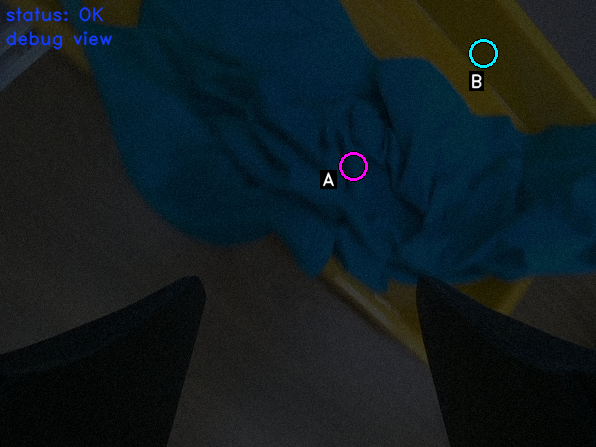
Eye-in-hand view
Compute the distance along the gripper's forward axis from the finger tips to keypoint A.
11.5 centimeters

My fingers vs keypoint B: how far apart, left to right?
right 14.1 centimeters

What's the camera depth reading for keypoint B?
33.0 centimeters

